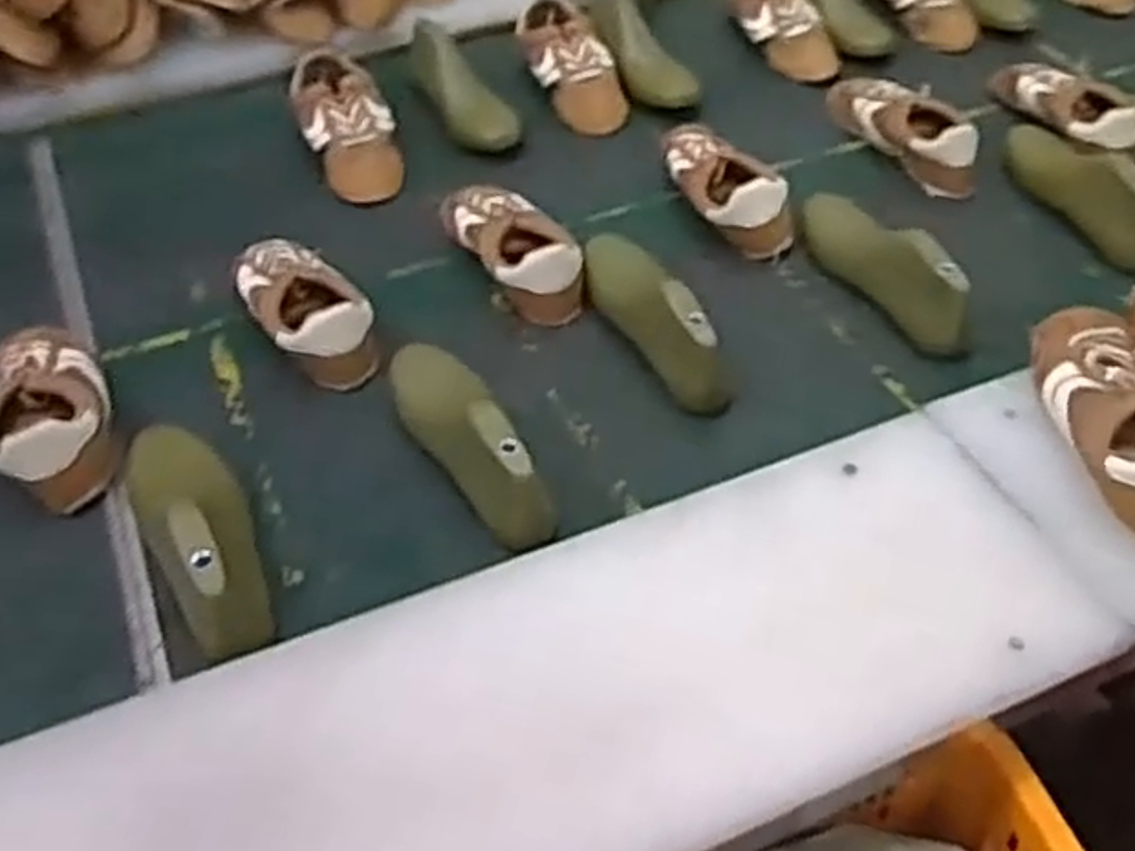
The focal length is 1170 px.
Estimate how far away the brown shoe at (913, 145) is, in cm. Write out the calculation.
Edges: (831, 86), (970, 194)
Physical size parallel to the image plane ≈ 19.6 cm
Apparent size = √((970 − 831)² + (194 − 86)²) = 176 px
Distance = focal length × physical size ÷ apparent size = 1170 × 19.6 ÷ 176 = 130.3 cm
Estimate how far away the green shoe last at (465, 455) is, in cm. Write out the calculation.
Edges: (403, 346), (544, 544)
Physical size parallel to the image plane ≈ 19.6 cm
Apparent size = √((544 − 403)² + (544 − 346)²) = 243 px
Distance = focal length × physical size ÷ apparent size = 1170 × 19.6 ÷ 243 = 94.4 cm
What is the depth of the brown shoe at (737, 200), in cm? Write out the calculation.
Edges: (663, 135), (794, 244)
Physical size parallel to the image plane ≈ 17.6 cm
Apparent size = √((794 − 663)² + (244 − 135)²) = 170 px
Distance = focal length × physical size ÷ apparent size = 1170 × 17.6 ÷ 170 = 121.1 cm
